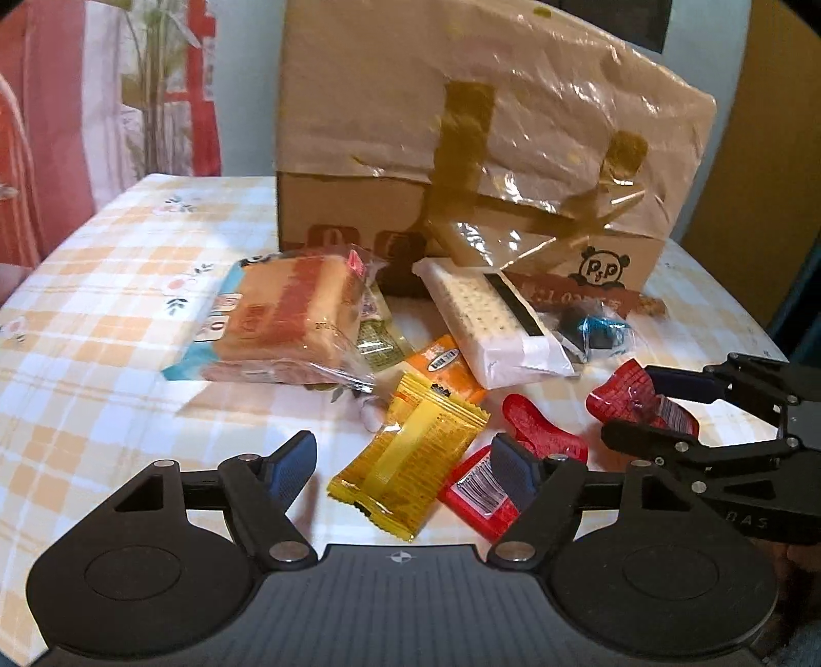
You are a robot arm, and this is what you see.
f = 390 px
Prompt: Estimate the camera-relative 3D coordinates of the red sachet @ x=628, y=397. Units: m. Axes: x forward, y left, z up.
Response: (0.182, -0.124, -0.027)

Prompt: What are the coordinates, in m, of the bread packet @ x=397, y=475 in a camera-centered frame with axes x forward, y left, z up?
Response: (0.156, 0.001, -0.054)

